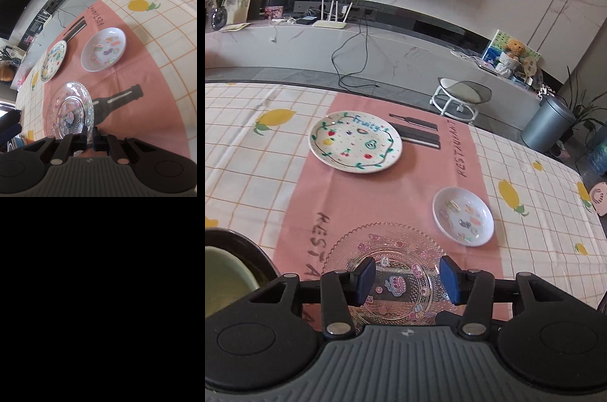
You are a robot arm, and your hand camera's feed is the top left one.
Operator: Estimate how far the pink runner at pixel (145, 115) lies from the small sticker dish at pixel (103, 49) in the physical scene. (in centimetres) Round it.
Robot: 14
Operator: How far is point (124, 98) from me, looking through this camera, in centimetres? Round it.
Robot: 15
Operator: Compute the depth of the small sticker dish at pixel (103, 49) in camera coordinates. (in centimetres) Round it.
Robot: 20
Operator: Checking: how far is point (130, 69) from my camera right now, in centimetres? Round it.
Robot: 16
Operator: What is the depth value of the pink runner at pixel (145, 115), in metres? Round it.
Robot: 0.13
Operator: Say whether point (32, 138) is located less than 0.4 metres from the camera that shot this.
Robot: yes
